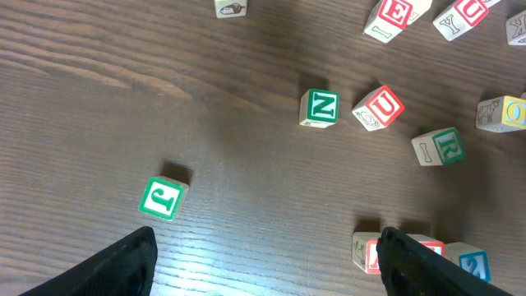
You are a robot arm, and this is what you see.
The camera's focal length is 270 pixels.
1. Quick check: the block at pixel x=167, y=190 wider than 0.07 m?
no
